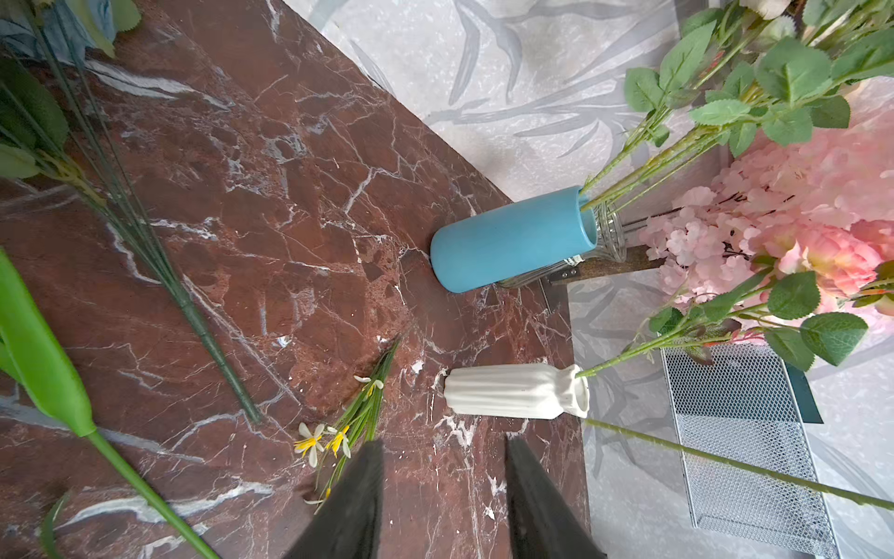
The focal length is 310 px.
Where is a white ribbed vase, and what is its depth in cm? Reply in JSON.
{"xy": [532, 391], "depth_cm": 35.5}
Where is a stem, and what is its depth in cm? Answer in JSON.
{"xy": [94, 437], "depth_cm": 19.2}
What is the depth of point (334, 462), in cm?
30.8
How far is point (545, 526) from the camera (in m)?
0.061
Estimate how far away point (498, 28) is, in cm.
42.0
